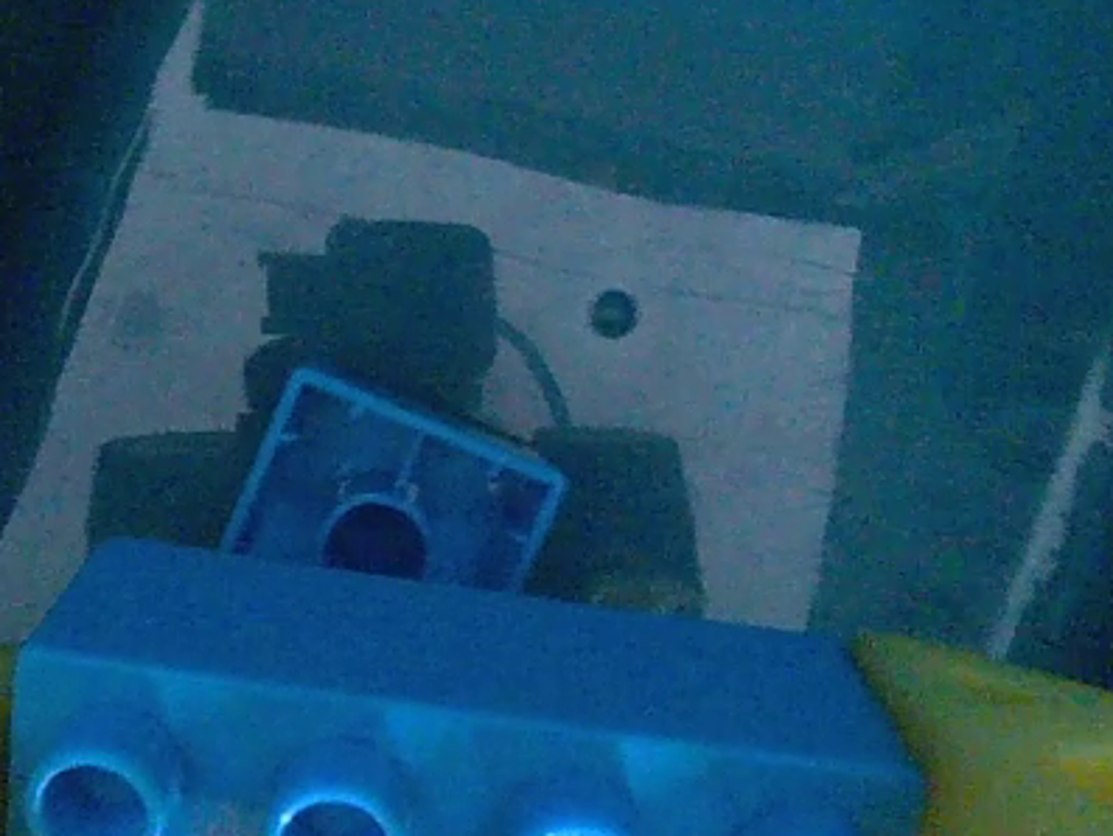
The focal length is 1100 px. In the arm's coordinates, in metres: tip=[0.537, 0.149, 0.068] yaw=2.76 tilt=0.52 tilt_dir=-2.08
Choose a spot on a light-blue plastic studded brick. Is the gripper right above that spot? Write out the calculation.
Light-blue plastic studded brick: at (267, 756)
Going straight down, the gripper lands at: (446, 696)
Error right in the image ≈ -0.014 m
Error up in the image ≈ 0.002 m
Image right, in the arm's axes = (cos(yaw), sin(yaw)) = (cos(2.76), sin(2.76)) = (-0.928, 0.372)
Image up, in the arm's axes = (-sin(yaw), cos(yaw)) = (-0.372, -0.928)
Move = error right × image right + error up × image up = -0.014 × (-0.928, 0.372) + 0.002 × (-0.372, -0.928) = (0.012, -0.007) m
Target = tip + move = (0.537, 0.149) + (0.012, -0.007) = (0.549, 0.142) m
Distance to move = √(0.012² + (-0.007)²) = 0.014 m
Lined up (within 0.02 m)? 0.014 < 0.02, so yes
